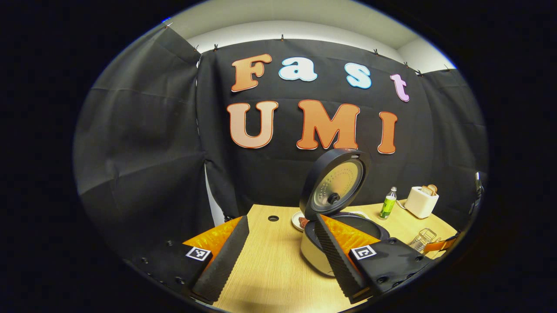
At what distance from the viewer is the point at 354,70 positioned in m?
0.640

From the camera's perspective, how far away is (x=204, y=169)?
33.84 inches

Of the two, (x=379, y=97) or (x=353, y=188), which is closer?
(x=353, y=188)

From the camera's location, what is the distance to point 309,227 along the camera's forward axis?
365 mm

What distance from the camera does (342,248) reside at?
0.074 metres

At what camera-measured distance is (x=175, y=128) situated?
60.3 cm

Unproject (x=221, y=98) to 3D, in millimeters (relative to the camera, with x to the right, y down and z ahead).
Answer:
(-388, -461, 786)

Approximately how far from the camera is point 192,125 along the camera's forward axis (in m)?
0.751

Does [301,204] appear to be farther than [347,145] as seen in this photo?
No

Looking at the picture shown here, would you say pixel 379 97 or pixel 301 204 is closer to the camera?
pixel 301 204

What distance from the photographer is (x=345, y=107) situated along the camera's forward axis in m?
0.687

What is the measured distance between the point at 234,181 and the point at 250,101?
2.074 feet

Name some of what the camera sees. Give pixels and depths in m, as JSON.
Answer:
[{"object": "cooker", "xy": [316, 256], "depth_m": 0.275}, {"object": "small dish", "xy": [299, 221], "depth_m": 0.605}]

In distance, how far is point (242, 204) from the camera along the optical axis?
983 mm

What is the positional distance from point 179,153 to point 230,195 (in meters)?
0.519

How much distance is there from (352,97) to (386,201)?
69.8 centimetres

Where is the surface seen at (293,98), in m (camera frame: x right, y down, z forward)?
(0.078, -0.386, 0.712)

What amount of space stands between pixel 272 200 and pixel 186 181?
56.3 cm
